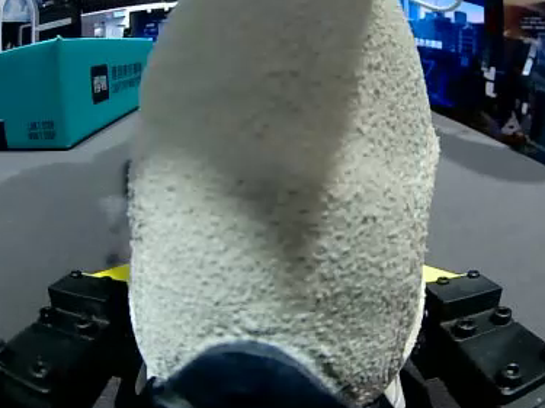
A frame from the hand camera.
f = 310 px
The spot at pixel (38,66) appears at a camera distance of 269 mm.
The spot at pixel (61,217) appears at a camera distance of 195 mm.
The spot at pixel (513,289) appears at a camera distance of 127 mm.
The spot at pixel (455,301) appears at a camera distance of 71 mm.
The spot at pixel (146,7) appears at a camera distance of 4061 mm.
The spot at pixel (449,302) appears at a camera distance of 70 mm.
